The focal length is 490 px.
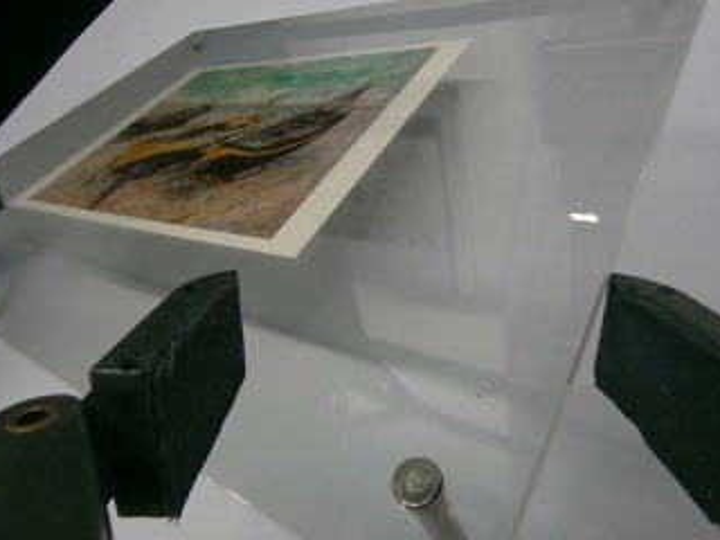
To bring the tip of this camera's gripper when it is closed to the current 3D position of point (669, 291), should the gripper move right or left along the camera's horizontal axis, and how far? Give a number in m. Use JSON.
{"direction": "right", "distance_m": 0.041}

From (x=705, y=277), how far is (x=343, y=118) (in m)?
0.13

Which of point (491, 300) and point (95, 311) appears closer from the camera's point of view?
point (491, 300)

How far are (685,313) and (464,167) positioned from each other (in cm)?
12.4

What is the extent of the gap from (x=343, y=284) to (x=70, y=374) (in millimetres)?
142

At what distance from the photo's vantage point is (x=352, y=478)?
0.478 ft

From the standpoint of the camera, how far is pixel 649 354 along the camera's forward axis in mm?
78

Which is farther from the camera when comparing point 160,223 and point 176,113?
point 176,113

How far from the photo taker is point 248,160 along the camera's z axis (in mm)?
182

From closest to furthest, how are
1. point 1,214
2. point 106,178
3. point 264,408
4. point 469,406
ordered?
1. point 469,406
2. point 264,408
3. point 106,178
4. point 1,214

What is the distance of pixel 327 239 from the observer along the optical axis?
0.664ft

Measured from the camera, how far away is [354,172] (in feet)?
0.50

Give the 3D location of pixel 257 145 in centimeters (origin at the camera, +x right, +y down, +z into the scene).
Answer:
(-3.9, -4.8, 18.9)

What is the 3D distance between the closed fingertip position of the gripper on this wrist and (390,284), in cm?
6.4

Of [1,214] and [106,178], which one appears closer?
[106,178]

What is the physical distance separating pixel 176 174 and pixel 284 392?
0.10 meters

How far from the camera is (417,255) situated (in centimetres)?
17.7

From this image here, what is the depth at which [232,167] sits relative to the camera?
0.596ft

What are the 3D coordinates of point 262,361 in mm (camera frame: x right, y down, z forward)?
(-36, 34, 185)

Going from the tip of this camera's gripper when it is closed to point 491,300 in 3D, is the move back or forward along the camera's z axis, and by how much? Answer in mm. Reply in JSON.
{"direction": "forward", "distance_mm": 43}

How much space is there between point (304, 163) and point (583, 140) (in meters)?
0.10

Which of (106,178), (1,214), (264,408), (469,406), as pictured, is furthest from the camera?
(1,214)

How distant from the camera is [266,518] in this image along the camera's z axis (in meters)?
0.15

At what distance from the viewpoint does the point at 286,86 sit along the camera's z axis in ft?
0.75

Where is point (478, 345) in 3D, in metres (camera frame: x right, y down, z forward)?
(0.036, 0.023, 0.149)

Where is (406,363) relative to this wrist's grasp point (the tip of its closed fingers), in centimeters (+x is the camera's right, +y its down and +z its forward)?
(0.2, 2.4, 4.5)

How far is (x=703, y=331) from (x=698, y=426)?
0.01 metres
